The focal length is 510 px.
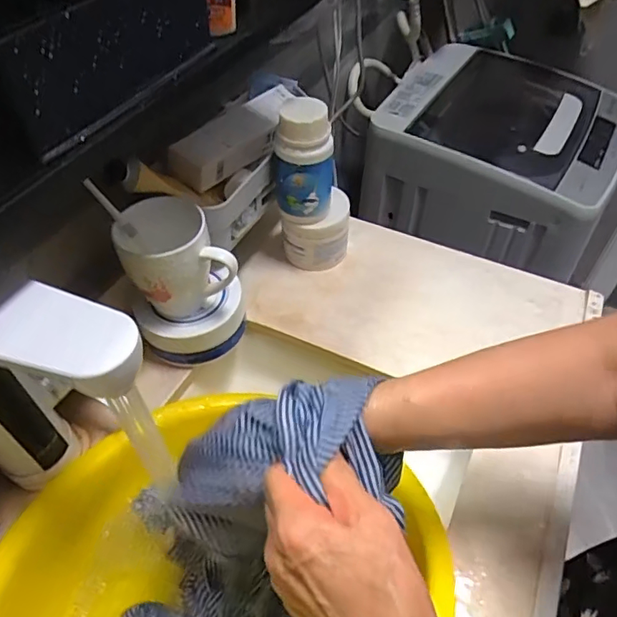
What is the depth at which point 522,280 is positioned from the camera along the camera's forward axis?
631 mm

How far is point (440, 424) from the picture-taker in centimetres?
31.8

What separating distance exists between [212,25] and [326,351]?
33.3 cm

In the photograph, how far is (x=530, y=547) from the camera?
16.52 inches

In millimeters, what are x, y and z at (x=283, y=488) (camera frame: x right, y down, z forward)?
(-14, 97, 274)

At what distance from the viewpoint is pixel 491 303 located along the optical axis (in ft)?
2.012

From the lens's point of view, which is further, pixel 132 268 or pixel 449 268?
pixel 449 268

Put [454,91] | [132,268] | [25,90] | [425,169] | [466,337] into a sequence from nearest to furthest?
[25,90], [132,268], [466,337], [425,169], [454,91]

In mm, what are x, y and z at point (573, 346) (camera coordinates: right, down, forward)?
(163, 23, 313)

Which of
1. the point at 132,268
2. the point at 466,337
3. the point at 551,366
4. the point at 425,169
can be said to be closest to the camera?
the point at 551,366

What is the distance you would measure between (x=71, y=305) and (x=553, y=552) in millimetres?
421

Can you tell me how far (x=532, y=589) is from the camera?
0.406m

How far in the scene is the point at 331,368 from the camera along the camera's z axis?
0.576m

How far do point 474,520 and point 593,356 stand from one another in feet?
0.690

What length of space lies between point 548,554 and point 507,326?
247 millimetres

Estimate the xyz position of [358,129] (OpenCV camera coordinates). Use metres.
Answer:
(0.099, -0.352, 1.001)

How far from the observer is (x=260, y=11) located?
519 millimetres

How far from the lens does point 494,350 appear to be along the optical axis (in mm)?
340

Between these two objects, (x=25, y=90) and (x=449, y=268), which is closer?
(x=25, y=90)

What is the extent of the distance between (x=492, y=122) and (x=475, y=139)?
0.156 ft

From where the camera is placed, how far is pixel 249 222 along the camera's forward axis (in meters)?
0.542

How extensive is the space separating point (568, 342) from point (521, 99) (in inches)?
36.02

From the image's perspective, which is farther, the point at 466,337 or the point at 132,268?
the point at 466,337
